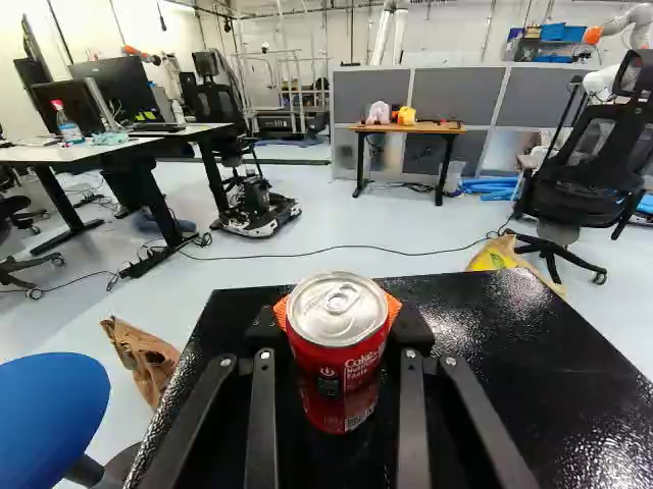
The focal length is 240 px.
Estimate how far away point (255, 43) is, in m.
5.922
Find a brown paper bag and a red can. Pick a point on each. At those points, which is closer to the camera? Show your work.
Brown paper bag: pixel (146, 356), depth ≈ 79.2 cm
Red can: pixel (337, 311), depth ≈ 13.3 cm
Comparison: 13.3 < 79.2
Closer: red can
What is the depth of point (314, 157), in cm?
406.2
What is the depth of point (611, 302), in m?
1.356
